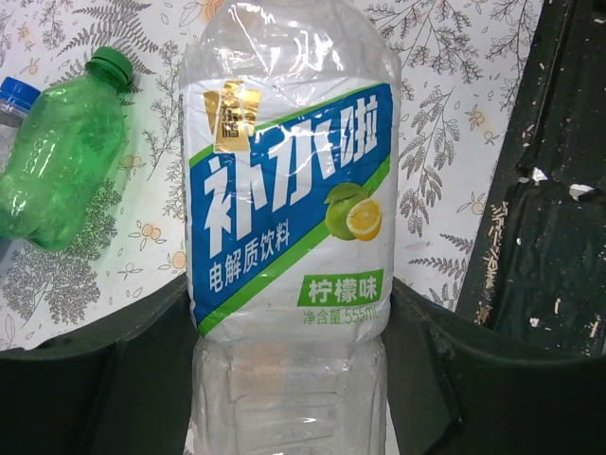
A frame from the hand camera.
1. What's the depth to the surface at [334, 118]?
3.6 inches from the camera.
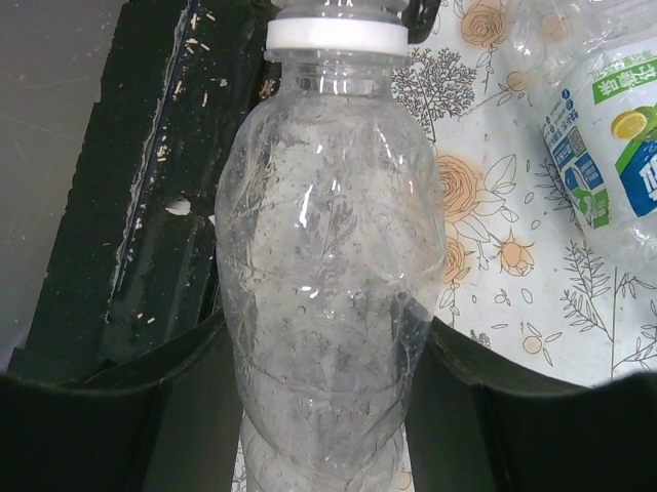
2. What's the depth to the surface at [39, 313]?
10.6 inches from the camera.
